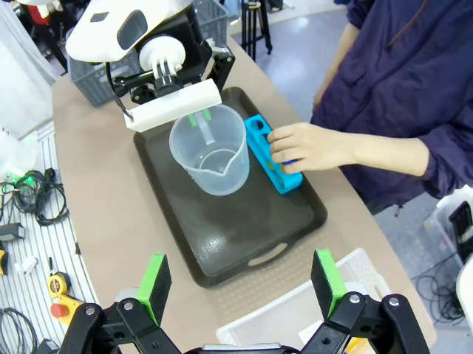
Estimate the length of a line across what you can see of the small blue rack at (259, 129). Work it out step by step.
Physical size ~ 17.2 cm
Edge pixels: (248, 118), (293, 188)
Apparent size = sqrt((293 - 248)**2 + (188 - 118)**2) = 83 px
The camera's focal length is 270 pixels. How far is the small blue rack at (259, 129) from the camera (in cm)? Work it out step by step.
Distance = focal length * physical size / apparent size = 270 * 17.2 / 83 = 56.0 cm
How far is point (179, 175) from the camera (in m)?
0.573
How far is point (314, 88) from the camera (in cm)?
181.0
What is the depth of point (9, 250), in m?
0.647
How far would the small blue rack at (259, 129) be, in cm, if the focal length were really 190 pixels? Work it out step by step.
Distance = focal length * physical size / apparent size = 190 * 17.2 / 83 = 39.4 cm
